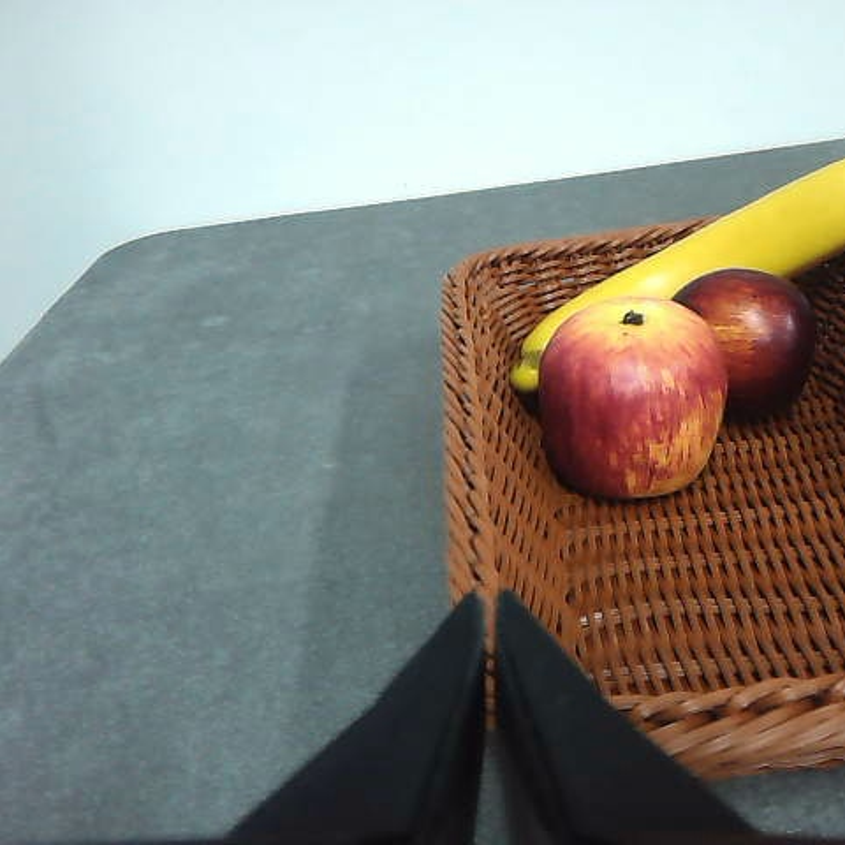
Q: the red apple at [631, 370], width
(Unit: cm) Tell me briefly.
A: Somewhere near 6.6 cm.
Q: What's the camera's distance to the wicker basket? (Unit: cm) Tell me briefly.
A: Somewhere near 25.5 cm.
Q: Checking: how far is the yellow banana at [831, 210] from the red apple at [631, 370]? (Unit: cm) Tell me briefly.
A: That's roughly 13.4 cm.
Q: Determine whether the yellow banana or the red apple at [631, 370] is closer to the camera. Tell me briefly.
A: The red apple, it seems.
